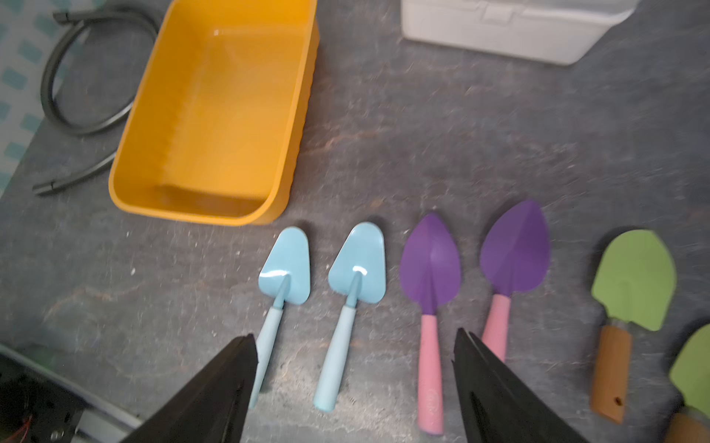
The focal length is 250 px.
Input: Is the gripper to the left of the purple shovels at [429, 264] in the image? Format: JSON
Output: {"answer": true}
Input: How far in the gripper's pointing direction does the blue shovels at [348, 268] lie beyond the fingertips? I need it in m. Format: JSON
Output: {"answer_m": 0.196}
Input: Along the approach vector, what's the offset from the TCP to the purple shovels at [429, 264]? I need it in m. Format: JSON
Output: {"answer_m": 0.188}
